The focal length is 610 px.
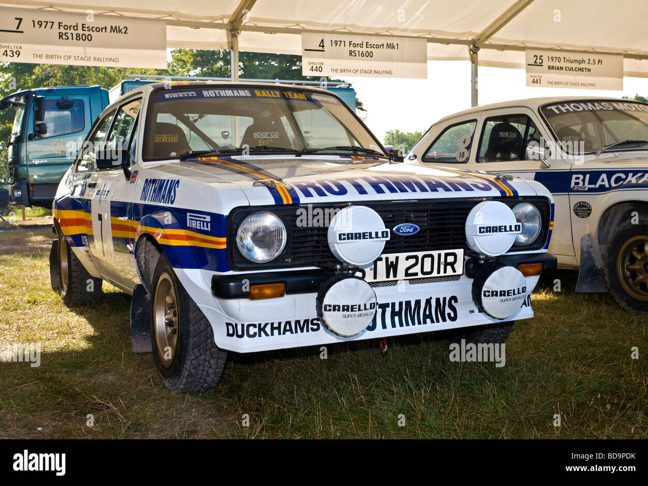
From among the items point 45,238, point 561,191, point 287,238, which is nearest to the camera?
point 287,238

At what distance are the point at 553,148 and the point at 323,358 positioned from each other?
2.94 meters

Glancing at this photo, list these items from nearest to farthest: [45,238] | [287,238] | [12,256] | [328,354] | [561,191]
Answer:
[287,238], [328,354], [561,191], [12,256], [45,238]

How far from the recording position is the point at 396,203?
9.20ft

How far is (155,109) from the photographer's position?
377 centimetres

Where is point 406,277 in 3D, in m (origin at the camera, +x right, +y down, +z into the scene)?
(0.39, 0.16, 2.87)

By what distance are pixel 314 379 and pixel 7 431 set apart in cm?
149

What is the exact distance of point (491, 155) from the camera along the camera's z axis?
5866 millimetres

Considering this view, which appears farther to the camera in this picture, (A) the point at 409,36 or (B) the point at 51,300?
(A) the point at 409,36

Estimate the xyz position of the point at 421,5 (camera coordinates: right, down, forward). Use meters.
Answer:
(1.40, -3.43, 8.85)

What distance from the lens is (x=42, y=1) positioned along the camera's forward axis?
779cm

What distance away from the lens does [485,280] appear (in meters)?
2.88

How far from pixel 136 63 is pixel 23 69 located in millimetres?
40495

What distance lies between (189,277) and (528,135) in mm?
3886

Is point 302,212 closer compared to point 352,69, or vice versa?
point 302,212

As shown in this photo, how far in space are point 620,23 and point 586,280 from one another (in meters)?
6.69

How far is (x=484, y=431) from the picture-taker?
8.70ft

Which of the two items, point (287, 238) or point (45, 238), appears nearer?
point (287, 238)

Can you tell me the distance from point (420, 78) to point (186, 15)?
12.0ft

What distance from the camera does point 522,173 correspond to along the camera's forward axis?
215 inches

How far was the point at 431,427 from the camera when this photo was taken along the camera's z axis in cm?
270

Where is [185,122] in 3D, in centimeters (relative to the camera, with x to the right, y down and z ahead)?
(-86, -75, 380)

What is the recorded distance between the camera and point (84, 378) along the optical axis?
138 inches
